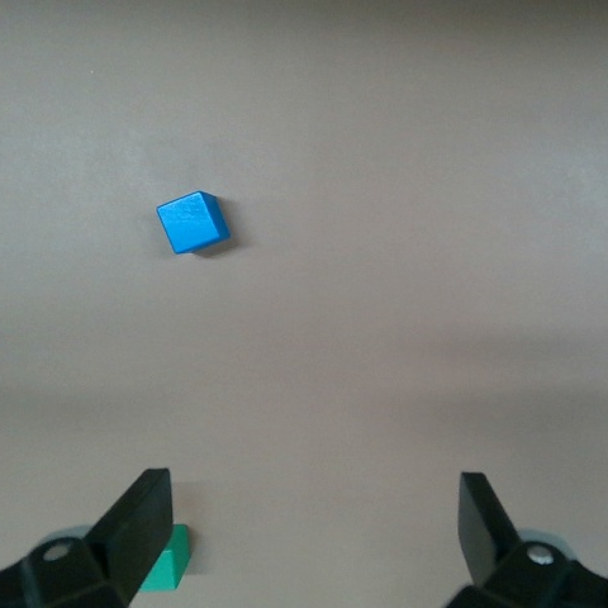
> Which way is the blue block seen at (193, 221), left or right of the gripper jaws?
left
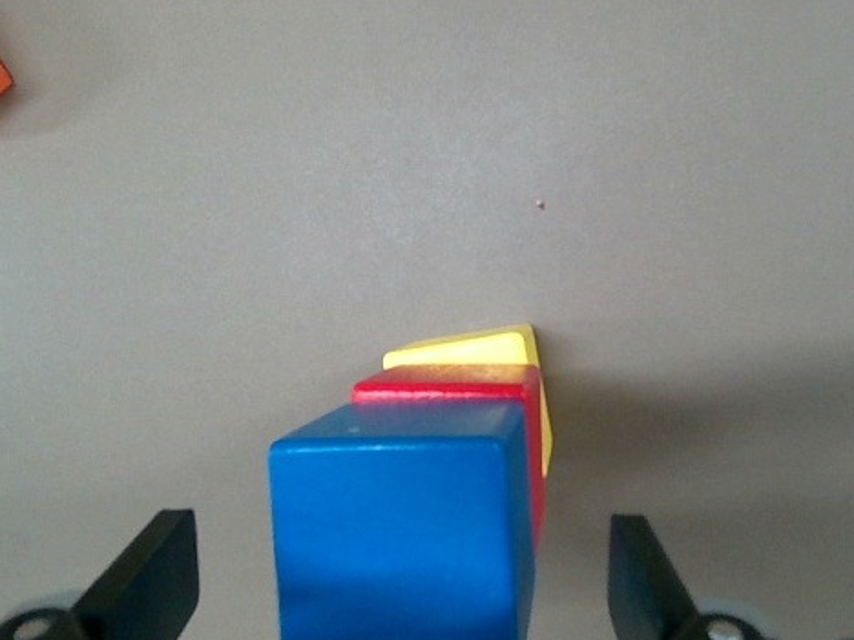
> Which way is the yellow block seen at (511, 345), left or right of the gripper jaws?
right
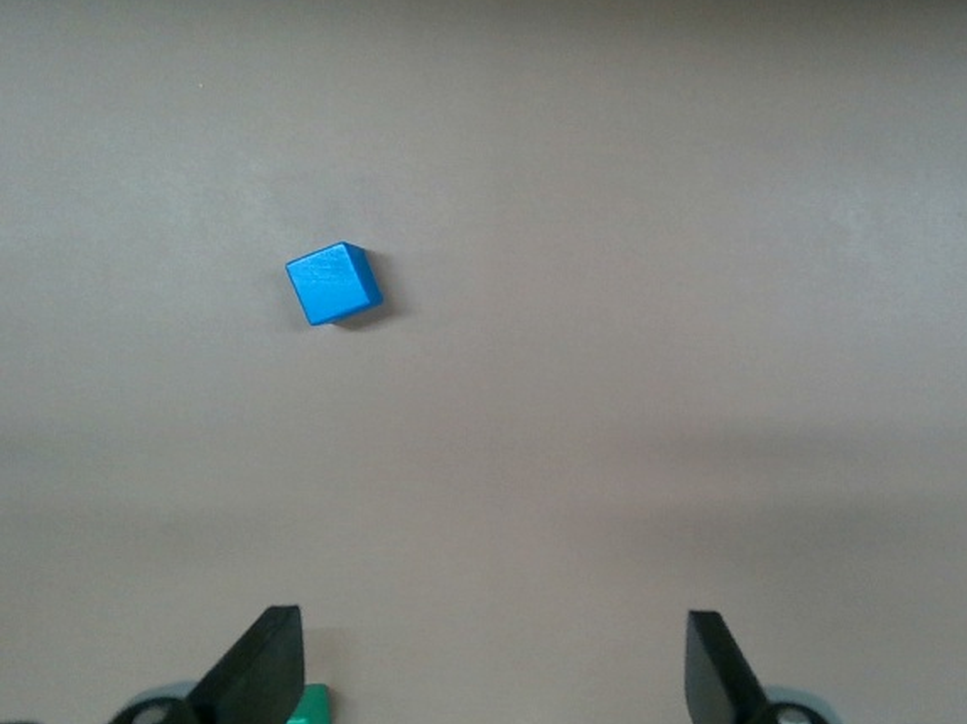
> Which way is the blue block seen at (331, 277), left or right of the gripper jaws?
left
